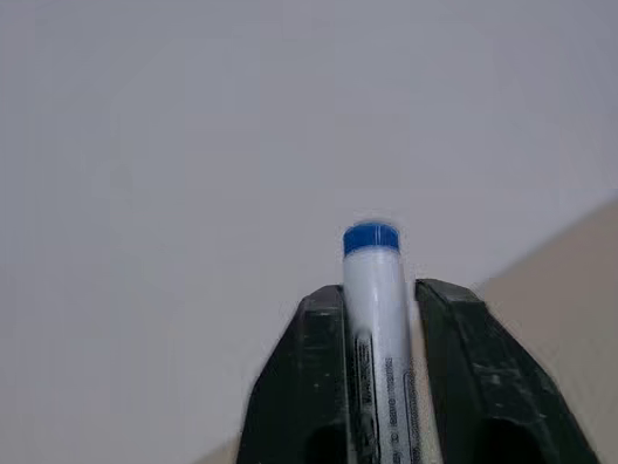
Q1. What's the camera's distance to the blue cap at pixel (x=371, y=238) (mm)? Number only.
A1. 98

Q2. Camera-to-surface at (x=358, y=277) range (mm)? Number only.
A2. 94

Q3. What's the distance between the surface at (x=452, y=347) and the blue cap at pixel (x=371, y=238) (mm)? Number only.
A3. 32

